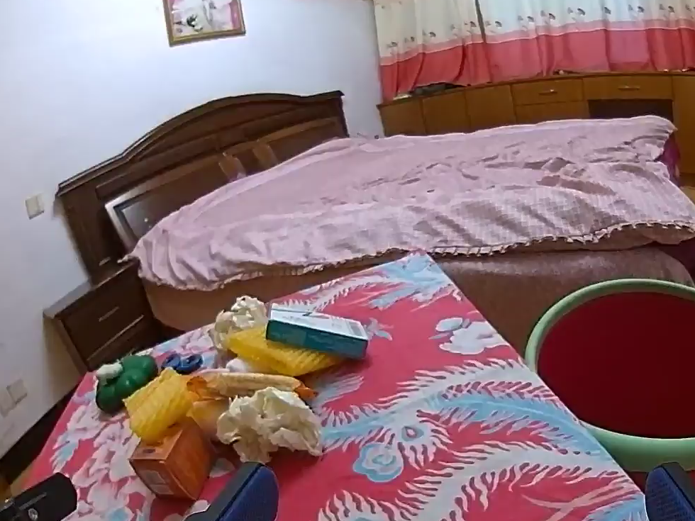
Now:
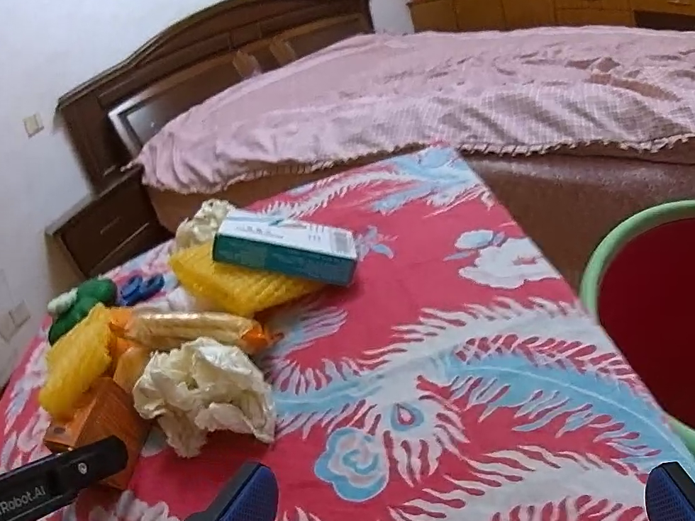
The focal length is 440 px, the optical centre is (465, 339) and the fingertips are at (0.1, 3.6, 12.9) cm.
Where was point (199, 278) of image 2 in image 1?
[256, 351]
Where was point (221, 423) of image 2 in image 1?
[288, 441]
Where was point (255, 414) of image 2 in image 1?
[309, 437]
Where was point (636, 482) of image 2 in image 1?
[557, 453]
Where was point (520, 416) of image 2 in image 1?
[484, 426]
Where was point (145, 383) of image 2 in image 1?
[233, 414]
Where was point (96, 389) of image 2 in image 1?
[181, 424]
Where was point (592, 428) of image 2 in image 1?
[529, 428]
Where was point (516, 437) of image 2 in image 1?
[482, 437]
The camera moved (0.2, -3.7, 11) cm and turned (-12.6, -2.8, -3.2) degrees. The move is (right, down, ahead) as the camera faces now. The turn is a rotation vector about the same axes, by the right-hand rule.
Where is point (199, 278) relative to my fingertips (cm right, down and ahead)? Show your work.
Same point in image 1: (256, 351)
Lens distortion: too large to triangulate
Depth by eye ≈ 22.1 cm
Right of the camera ≈ -15.5 cm
Down from the camera ≈ -3.5 cm
Offset = (right, down, depth) - fingertips = (-15.5, -3.5, 22.1) - (0.1, 3.6, 12.9) = (-15.6, -7.1, 9.2) cm
Between the fingers? no
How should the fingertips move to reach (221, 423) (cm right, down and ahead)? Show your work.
Same point in image 1: (288, 441)
Lens distortion: too large to triangulate
Depth by eye ≈ 17.4 cm
Right of the camera ≈ -11.0 cm
Down from the camera ≈ 3.8 cm
Offset = (right, down, depth) - fingertips = (-11.0, 3.8, 17.4) - (0.1, 3.6, 12.9) = (-11.1, 0.2, 4.5) cm
Between the fingers? no
